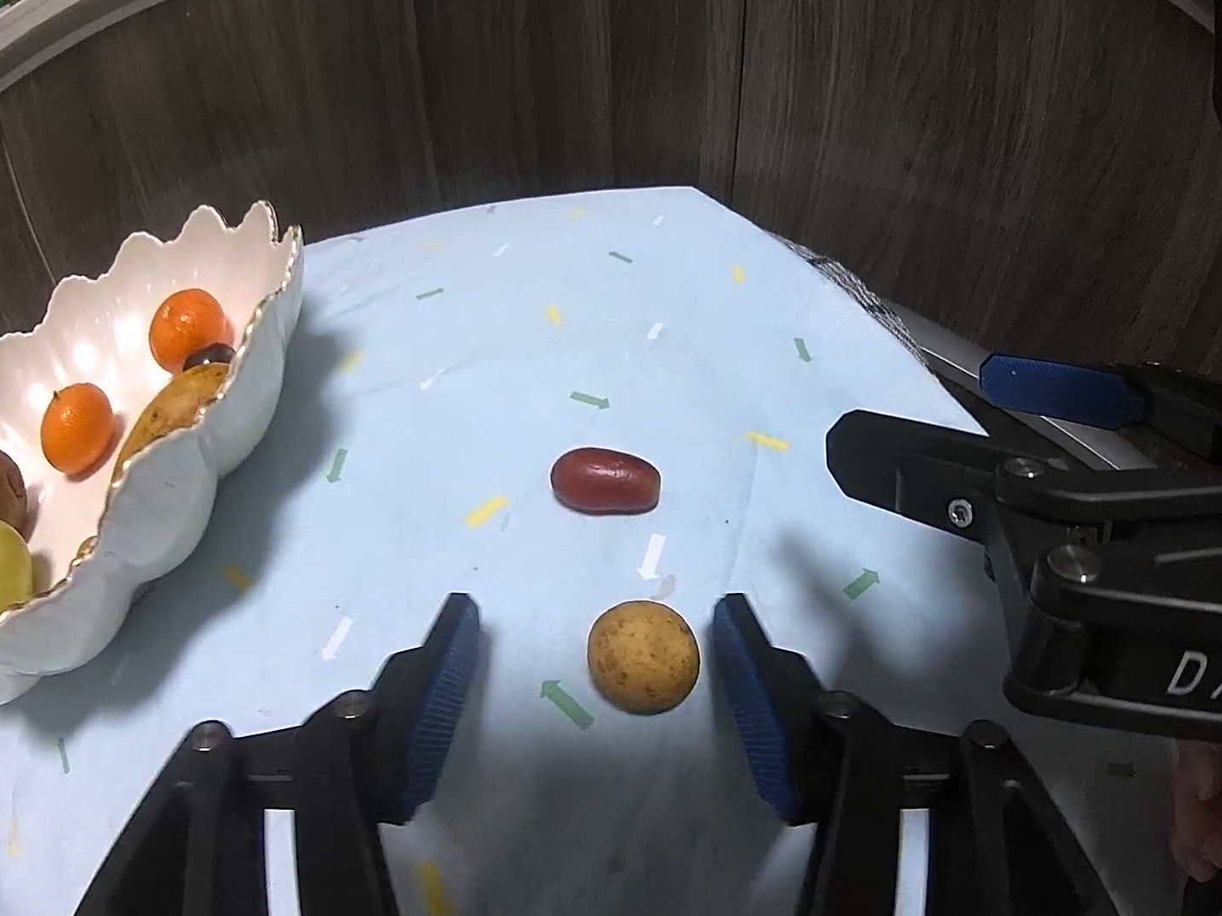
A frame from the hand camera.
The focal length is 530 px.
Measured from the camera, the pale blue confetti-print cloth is 9 inches away.
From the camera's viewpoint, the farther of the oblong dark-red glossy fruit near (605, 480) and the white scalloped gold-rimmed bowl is the oblong dark-red glossy fruit.
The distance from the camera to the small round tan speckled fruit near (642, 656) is 4 inches.
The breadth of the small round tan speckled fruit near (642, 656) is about 1 inch.
